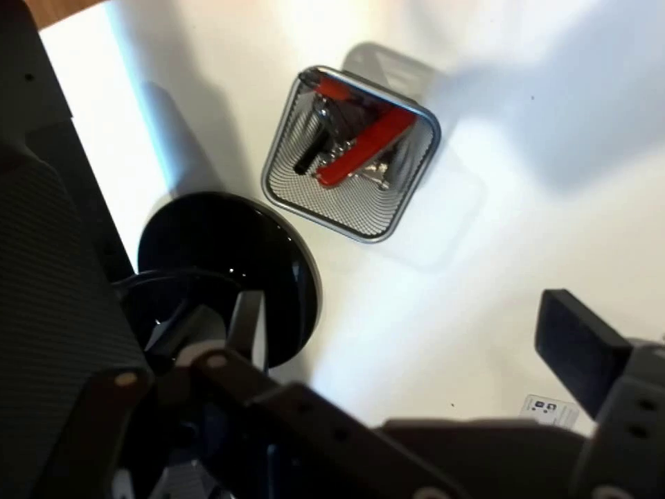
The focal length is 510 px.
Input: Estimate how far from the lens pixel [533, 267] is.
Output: 18.2 inches from the camera.
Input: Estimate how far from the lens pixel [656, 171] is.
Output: 16.2 inches from the camera.
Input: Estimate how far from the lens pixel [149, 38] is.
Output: 16.7 inches from the camera.
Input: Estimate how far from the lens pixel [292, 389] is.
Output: 3.8 inches from the camera.
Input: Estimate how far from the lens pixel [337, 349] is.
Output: 21.3 inches from the camera.
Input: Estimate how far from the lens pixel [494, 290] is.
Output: 18.9 inches from the camera.
